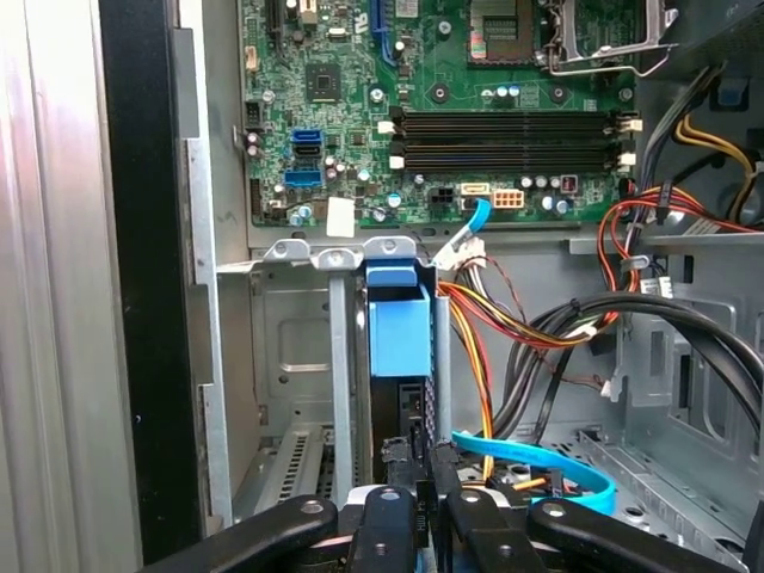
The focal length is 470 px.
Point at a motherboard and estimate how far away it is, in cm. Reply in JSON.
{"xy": [414, 110], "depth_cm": 29.5}
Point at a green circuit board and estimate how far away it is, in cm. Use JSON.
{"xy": [312, 74], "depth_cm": 28.9}
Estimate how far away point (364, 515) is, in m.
0.108
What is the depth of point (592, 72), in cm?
29.1
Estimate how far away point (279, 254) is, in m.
0.159
